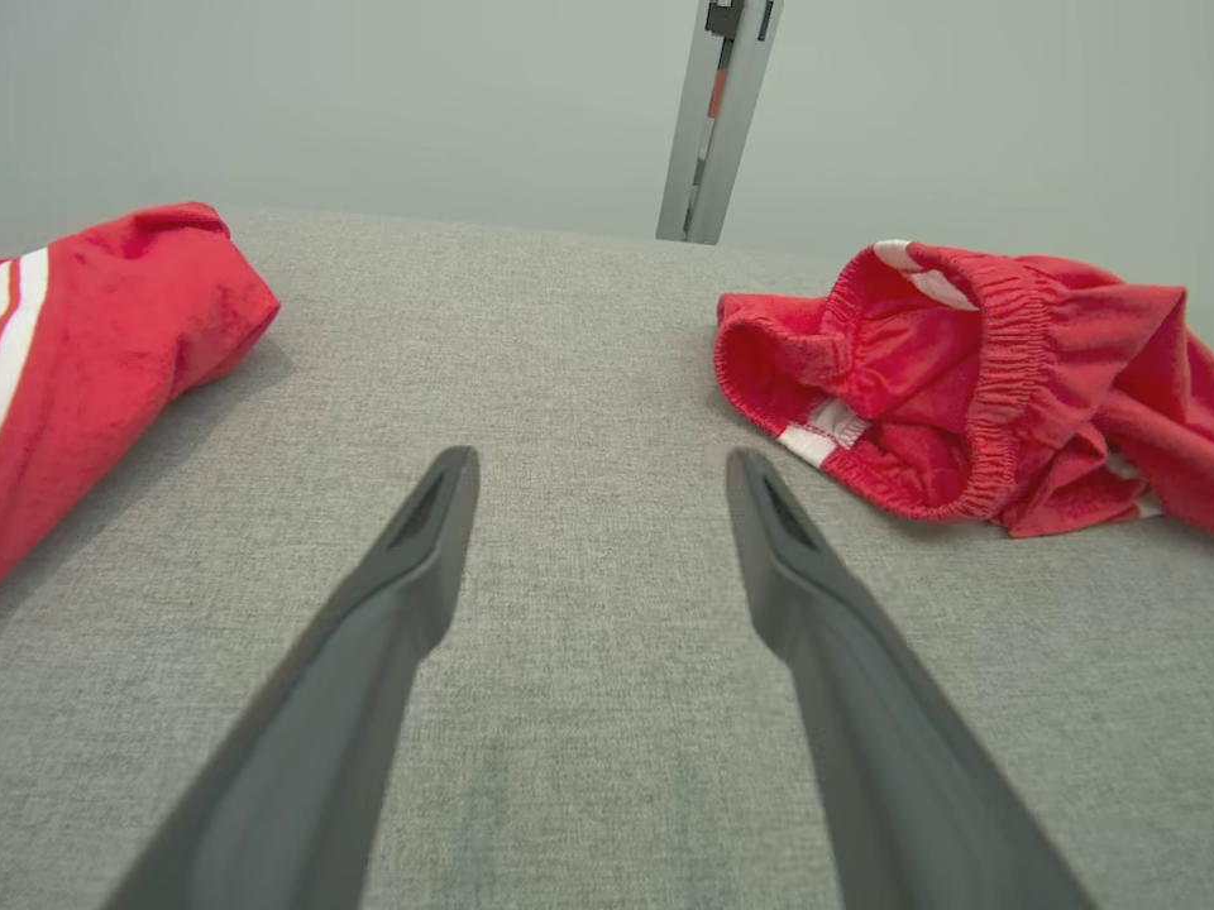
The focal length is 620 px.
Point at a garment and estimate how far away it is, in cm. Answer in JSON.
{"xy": [988, 392], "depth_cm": 19.9}
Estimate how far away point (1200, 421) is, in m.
0.220
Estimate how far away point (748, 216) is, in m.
0.723
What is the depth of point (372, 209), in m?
0.675
